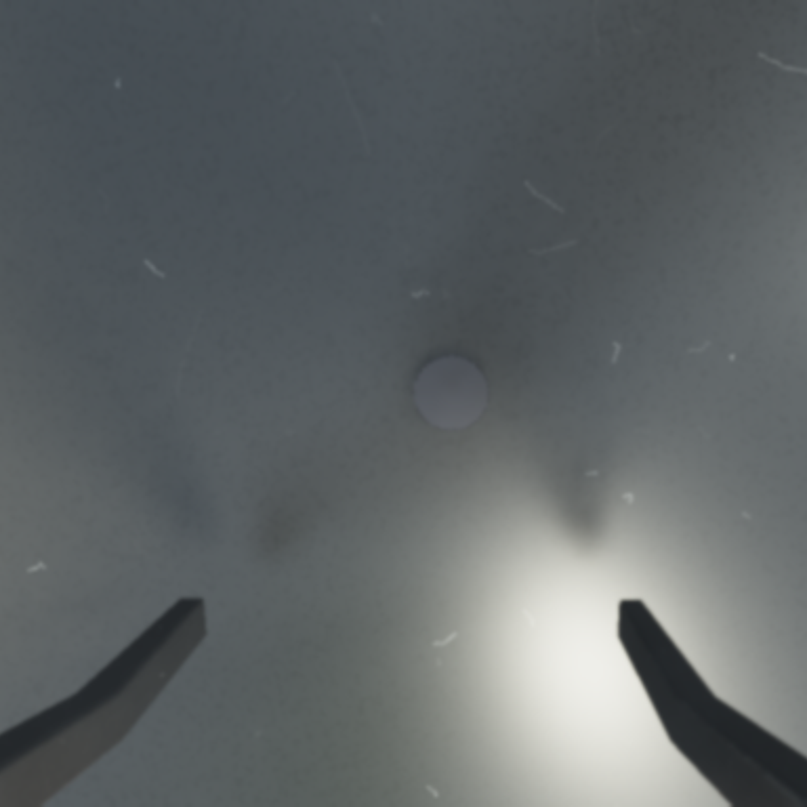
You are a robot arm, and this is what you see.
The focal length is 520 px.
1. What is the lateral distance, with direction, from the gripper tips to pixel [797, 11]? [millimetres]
right 87 mm
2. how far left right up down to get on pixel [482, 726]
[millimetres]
right 17 mm and down 44 mm
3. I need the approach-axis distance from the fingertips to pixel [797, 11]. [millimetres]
24 mm
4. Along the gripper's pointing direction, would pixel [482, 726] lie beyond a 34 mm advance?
no
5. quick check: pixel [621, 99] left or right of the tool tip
right
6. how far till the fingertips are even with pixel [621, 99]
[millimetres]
24 mm
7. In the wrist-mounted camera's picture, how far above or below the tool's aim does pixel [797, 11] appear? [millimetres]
up 134 mm
